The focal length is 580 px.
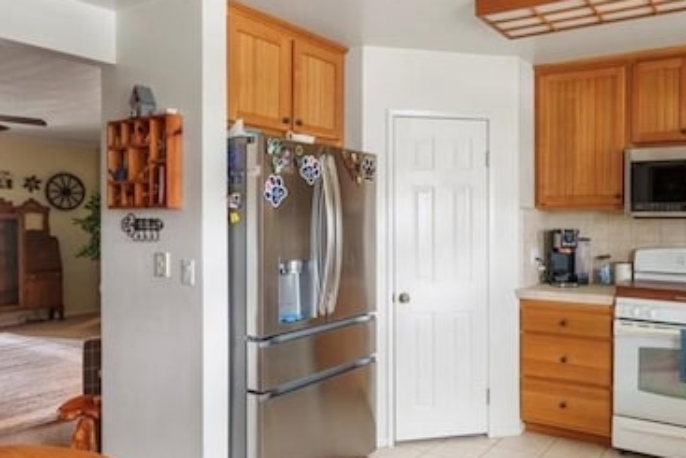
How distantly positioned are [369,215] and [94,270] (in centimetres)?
662

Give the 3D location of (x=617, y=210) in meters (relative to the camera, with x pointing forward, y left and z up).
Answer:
(3.41, -1.70, 0.12)

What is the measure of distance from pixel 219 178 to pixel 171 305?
2.02 feet

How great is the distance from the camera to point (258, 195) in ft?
8.55

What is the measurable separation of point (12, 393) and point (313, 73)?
356cm

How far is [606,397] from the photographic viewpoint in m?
3.16

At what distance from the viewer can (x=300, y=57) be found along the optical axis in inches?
122

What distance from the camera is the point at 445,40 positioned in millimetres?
3145

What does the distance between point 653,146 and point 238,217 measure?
237 centimetres

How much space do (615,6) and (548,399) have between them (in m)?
2.22

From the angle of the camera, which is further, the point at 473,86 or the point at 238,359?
the point at 473,86

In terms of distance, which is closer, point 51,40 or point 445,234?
point 51,40

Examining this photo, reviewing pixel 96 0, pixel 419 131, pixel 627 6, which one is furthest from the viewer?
pixel 419 131

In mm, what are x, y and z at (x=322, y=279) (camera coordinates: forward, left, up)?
(2881, 87, -243)

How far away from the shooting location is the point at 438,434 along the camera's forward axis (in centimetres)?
346

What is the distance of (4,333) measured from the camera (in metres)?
7.36

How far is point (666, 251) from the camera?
11.0 ft

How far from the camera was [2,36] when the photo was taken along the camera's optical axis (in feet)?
8.41

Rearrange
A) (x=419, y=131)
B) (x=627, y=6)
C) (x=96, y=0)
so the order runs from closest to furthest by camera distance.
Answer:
(x=627, y=6) → (x=96, y=0) → (x=419, y=131)

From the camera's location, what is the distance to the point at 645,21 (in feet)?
8.82

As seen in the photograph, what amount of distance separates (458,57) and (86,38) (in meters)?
1.97

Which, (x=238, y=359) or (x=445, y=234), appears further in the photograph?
(x=445, y=234)

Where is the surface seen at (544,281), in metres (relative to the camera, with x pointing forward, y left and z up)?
(3.73, -1.35, -0.35)
